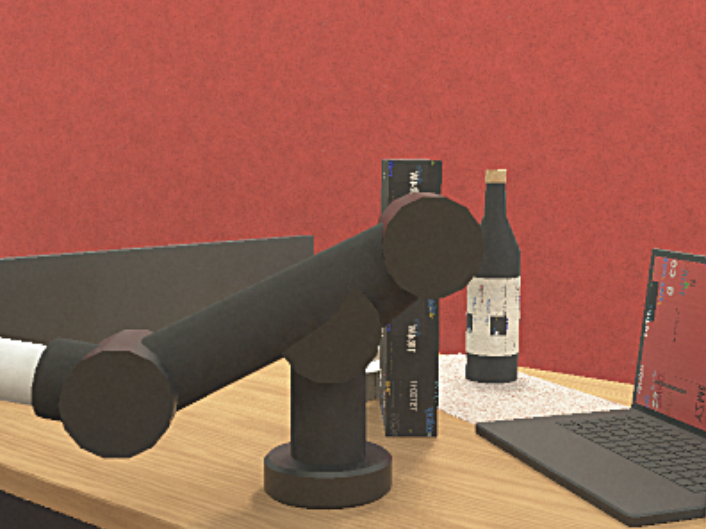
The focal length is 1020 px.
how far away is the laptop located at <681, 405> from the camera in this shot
1.15 metres
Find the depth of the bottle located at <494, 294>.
1.42 metres
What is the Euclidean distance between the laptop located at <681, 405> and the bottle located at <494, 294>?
0.35 metres
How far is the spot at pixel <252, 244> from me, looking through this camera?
1.72 metres
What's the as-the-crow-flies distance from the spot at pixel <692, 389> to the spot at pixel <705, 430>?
0.05 metres
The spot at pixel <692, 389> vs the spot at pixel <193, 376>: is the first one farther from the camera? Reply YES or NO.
YES
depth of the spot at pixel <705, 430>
1.11 metres
